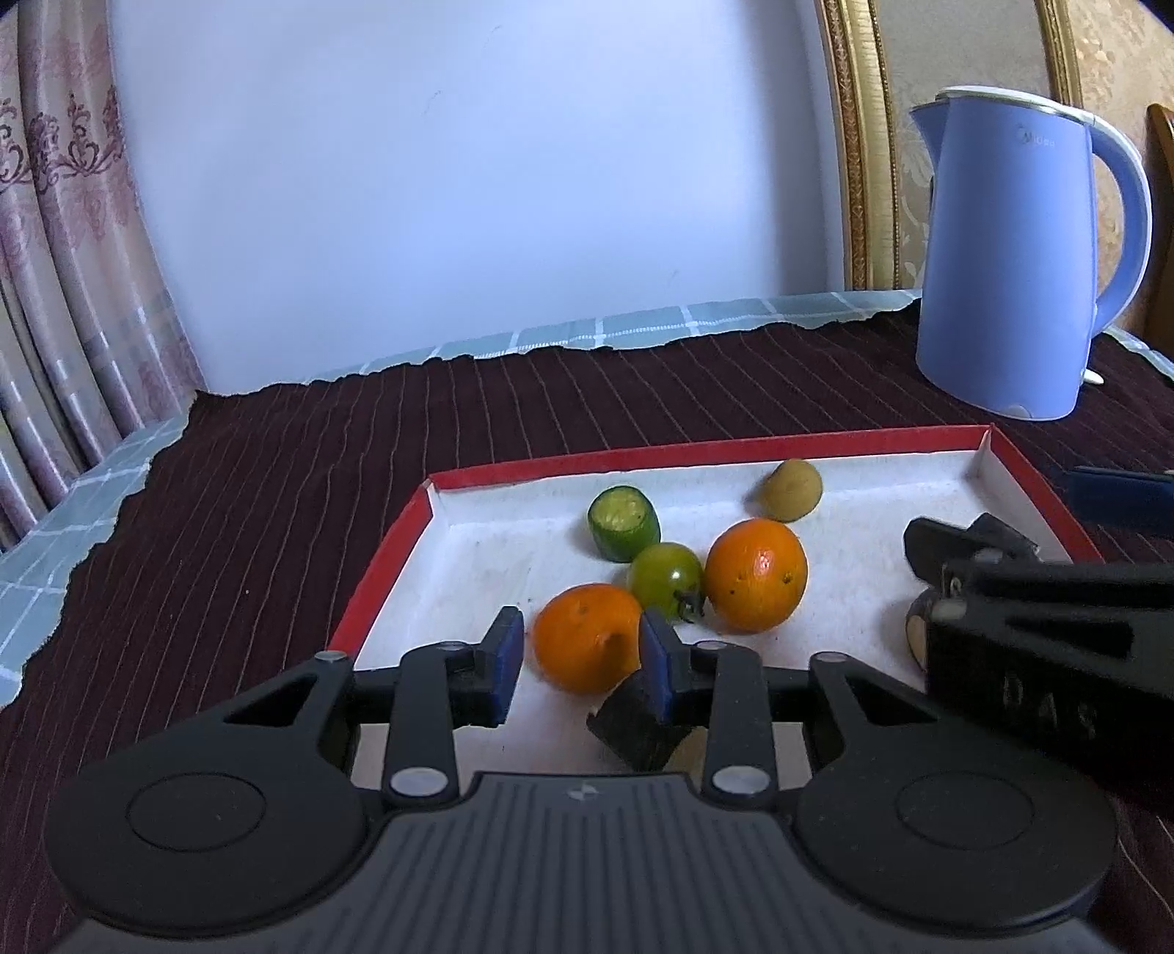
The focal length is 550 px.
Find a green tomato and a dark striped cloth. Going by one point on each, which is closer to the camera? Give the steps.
Green tomato: pixel (666, 571), depth ≈ 21.0 cm
Dark striped cloth: pixel (230, 568), depth ≈ 31.0 cm
Depths: 21.0 < 31.0
Closer: green tomato
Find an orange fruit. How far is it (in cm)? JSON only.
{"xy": [756, 568], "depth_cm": 19.4}
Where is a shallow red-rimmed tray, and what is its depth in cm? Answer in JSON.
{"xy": [486, 538], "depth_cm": 28.9}
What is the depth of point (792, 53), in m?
0.529
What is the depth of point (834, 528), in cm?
24.9
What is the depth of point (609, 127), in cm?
64.3
